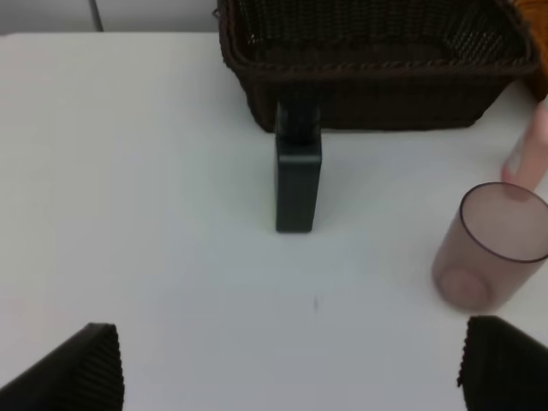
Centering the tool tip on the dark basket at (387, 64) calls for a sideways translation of 0.09 meters to the right.
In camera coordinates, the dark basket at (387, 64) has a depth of 0.46 meters.
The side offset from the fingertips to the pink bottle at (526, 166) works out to 0.22 meters to the right.
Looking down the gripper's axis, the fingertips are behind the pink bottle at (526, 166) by 0.34 meters.
